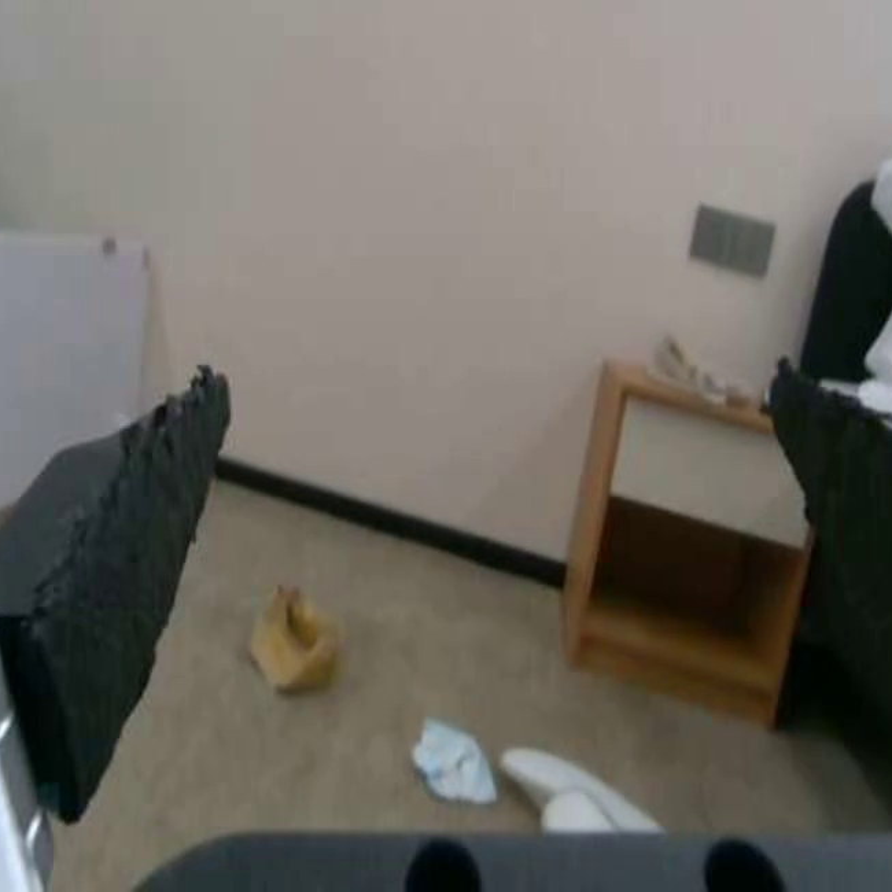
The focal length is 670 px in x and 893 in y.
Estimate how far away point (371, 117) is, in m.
1.511
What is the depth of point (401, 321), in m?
1.560
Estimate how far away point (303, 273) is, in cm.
156.9
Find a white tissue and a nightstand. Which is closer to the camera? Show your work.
White tissue: at (450, 759), depth ≈ 95.8 cm
Nightstand: at (689, 553), depth ≈ 145.7 cm
Compare the depths: 95.8 < 145.7
Closer: white tissue
